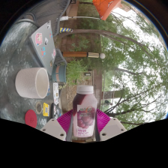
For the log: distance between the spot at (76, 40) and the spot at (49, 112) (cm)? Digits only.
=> 355.0
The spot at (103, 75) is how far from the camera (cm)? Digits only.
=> 343.5
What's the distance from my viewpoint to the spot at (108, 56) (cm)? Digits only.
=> 266.2
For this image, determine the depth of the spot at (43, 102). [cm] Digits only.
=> 30.9
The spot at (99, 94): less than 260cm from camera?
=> no
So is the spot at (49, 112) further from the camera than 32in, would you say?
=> no
